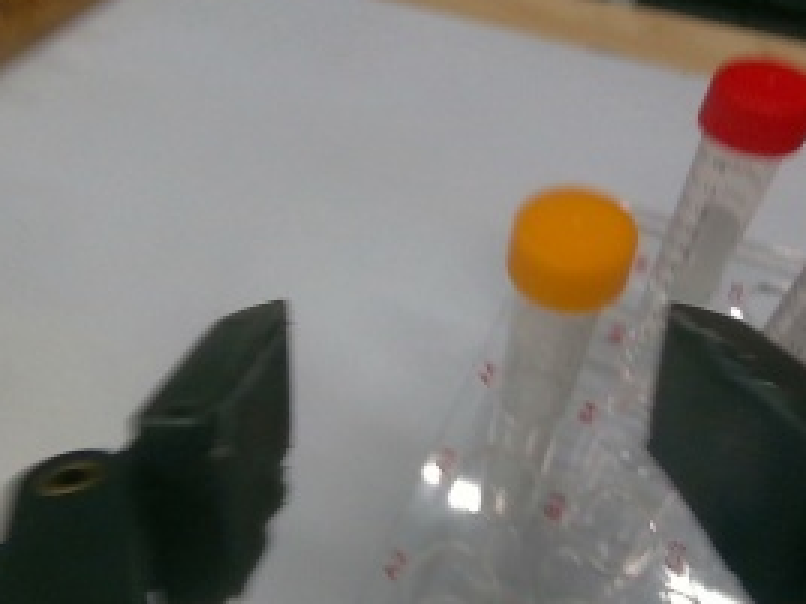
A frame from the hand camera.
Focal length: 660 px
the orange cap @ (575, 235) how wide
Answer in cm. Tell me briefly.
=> Close to 2.0 cm.
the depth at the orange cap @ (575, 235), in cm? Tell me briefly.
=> That's 10.9 cm.
